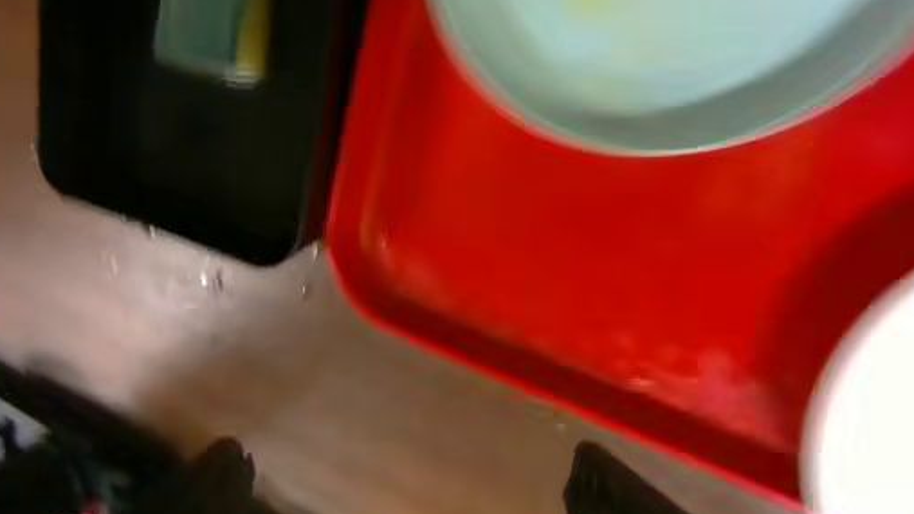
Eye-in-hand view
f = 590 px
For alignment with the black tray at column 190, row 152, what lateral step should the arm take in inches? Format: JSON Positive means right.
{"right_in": -5.1}
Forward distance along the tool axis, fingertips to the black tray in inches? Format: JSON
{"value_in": 10.6}
